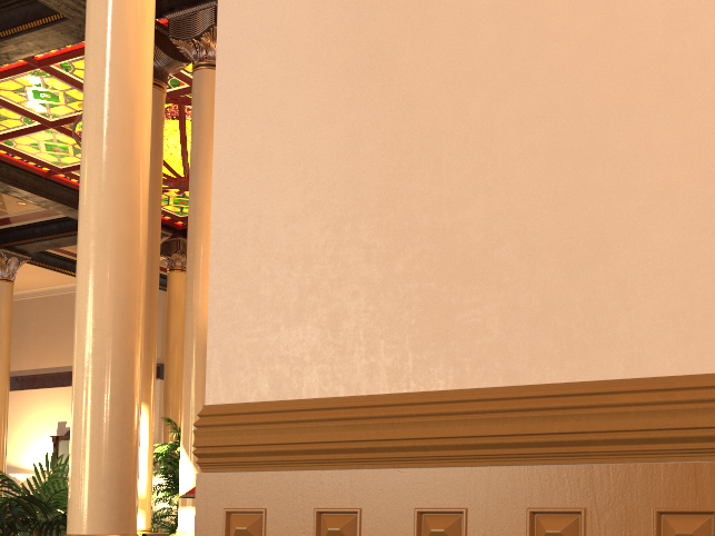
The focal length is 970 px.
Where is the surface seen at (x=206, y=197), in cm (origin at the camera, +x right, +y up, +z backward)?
(-144, 63, -979)

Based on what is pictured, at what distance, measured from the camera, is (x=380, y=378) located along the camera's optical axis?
2.62m

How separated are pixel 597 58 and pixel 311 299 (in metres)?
0.98

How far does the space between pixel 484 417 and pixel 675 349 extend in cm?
50

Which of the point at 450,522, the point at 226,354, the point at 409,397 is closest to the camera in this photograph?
the point at 450,522

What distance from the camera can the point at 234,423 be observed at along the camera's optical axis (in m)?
2.83

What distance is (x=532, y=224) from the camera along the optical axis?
249cm

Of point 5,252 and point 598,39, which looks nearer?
point 598,39

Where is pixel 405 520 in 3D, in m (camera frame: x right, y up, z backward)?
(0.13, -0.65, -2.46)

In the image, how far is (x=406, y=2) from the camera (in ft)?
9.38

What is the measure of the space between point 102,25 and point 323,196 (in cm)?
319

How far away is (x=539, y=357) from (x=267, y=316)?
87 centimetres

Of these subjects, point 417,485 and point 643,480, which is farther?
point 417,485

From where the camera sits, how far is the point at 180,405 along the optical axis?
17.1 metres

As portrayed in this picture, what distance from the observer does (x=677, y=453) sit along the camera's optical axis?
6.98ft

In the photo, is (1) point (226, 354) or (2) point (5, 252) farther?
(2) point (5, 252)

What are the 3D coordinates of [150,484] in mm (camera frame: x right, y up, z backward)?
(-2044, -2132, -9652)

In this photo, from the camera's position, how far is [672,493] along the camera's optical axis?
2.11m

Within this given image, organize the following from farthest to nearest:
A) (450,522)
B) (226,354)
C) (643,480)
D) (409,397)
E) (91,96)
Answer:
(91,96) → (226,354) → (409,397) → (450,522) → (643,480)

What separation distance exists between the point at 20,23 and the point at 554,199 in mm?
9537

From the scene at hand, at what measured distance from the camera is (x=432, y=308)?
2589 mm

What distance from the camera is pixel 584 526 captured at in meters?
2.20

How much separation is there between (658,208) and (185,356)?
24.9 feet
